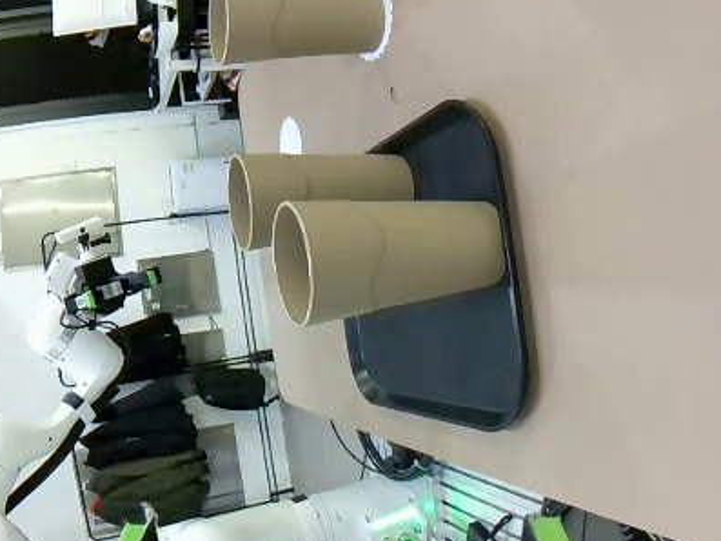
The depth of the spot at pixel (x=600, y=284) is 40 centimetres.
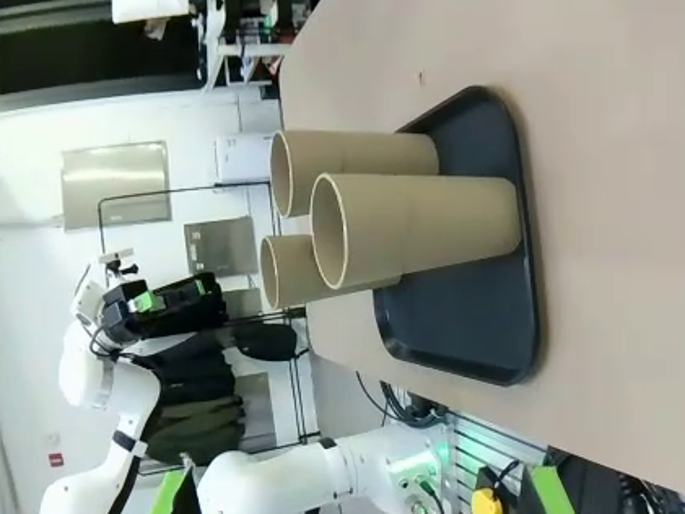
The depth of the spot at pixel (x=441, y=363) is 61 centimetres.
